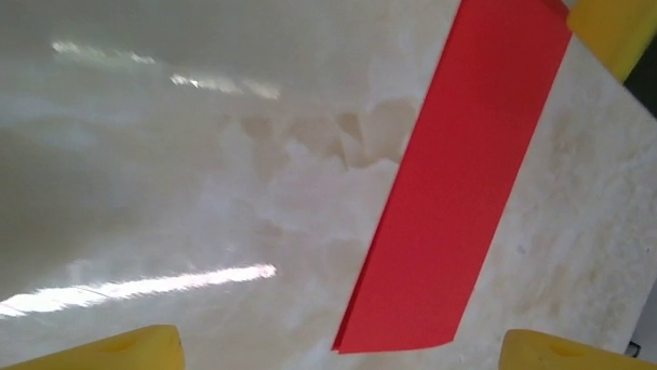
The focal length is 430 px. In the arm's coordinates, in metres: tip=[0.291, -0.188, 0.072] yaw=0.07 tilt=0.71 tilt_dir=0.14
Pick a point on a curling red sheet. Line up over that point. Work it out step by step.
Curling red sheet: pixel (508, 40)
Where the gripper would land: (220, 243)
Gap right in the picture ≈ 0.146 m
Gap up in the picture ≈ 0.057 m
Picture right, in the arm's axes = (cos(yaw), sin(yaw)) = (cos(0.07), sin(0.07)) = (0.998, 0.070)
Picture up, in the arm's axes = (-sin(yaw), cos(yaw)) = (-0.070, 0.998)
Move = gap right × picture right + gap up × picture up = 0.146 × (0.998, 0.070) + 0.057 × (-0.070, 0.998) = (0.142, 0.067) m
New position = tip + move = (0.291, -0.188) + (0.142, 0.067) = (0.433, -0.121) m
Length of the move = √(0.142² + 0.067²) = 0.157 m
Lined up before moving (within 0.02 m)? 0.157 ≥ 0.02, so no
